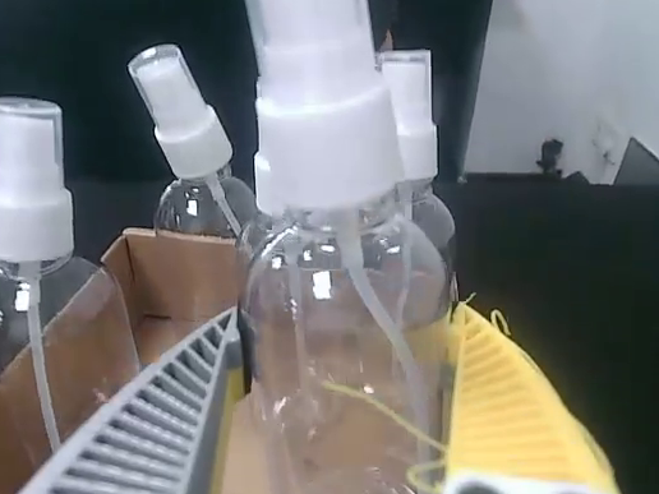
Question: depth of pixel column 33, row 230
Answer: About 0.152 m

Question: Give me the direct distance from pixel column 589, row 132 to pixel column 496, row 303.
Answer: About 1.300 m

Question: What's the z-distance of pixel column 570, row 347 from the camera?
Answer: About 0.314 m

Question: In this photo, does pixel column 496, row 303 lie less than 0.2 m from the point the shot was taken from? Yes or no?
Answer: No

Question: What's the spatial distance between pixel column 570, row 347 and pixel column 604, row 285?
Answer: About 0.070 m

